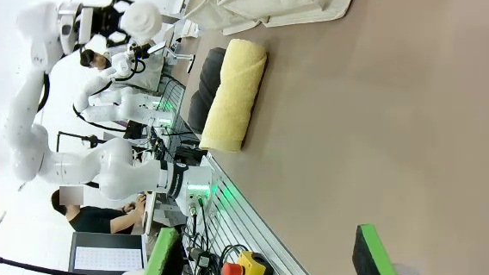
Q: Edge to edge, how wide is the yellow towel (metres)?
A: approximately 0.071m
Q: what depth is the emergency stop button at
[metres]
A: approximately 0.667m
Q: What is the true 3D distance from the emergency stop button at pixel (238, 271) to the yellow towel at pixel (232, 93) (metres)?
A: approximately 0.389m
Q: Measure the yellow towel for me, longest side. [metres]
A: approximately 0.208m
